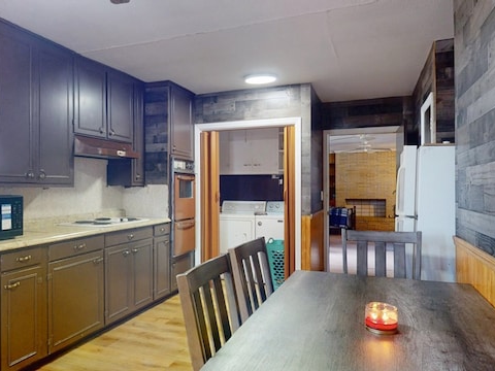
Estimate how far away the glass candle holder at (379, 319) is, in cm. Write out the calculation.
Edge pixels: (364, 318), (398, 318)
Actual size: about 10.9 cm
Size in the image = 398 - 364 = 34 px
Focal length: about 400 px
Distance from the camera = focal length * actual size / size in the image = 400 * 10.9 / 34 = 128.2 cm
